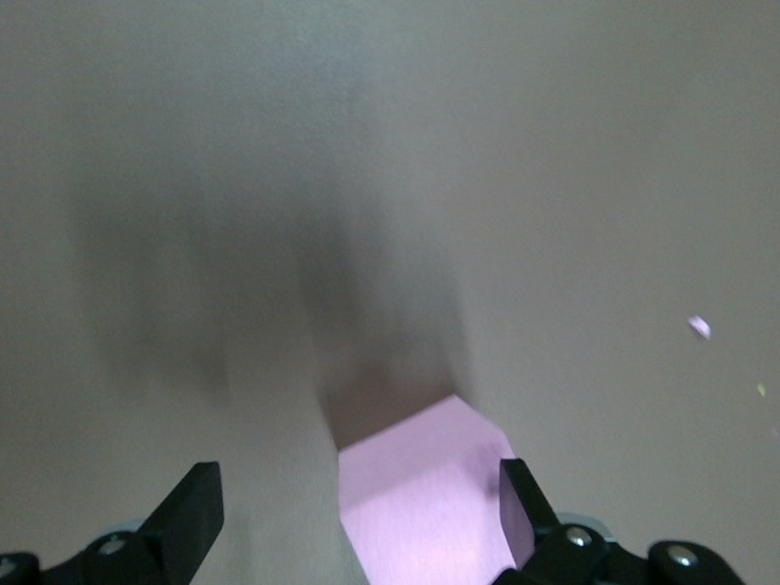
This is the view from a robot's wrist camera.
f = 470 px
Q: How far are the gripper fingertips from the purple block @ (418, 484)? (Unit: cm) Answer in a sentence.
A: Measured from the fingertips, the purple block @ (418, 484) is 2.3 centimeters away.
